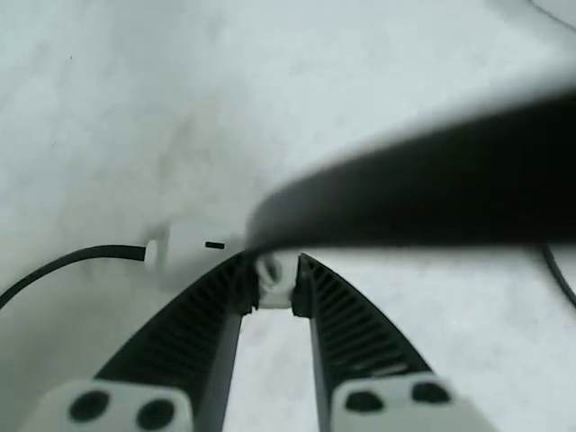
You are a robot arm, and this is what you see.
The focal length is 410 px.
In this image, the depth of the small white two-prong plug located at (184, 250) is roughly 0.161 metres.
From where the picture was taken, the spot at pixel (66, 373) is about 0.159 metres away.
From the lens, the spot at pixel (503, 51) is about 0.173 metres away.
